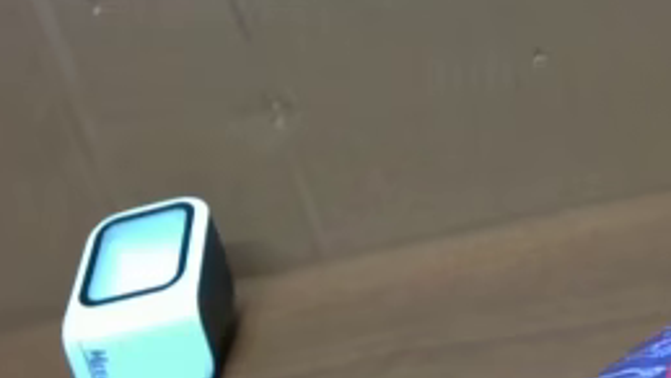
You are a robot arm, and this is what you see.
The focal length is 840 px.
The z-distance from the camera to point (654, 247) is 52.6 cm.
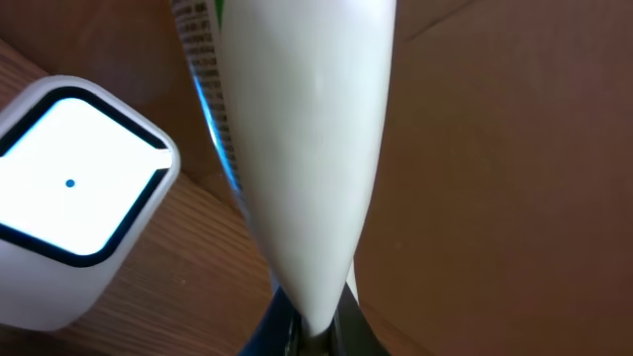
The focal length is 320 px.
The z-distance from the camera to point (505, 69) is 21.5 cm.
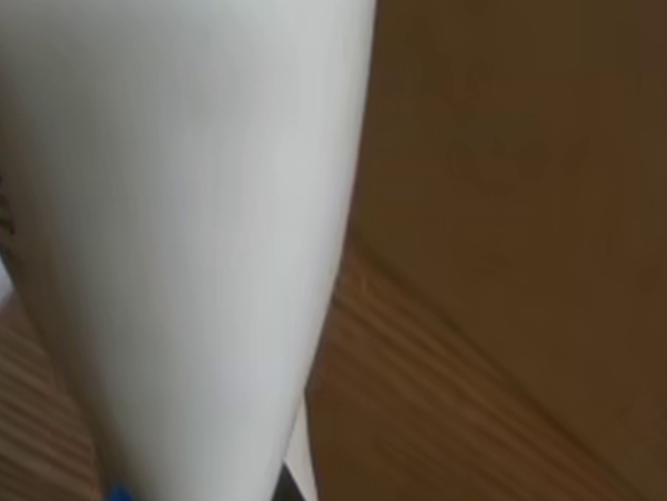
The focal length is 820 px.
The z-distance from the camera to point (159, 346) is 7.0 cm.
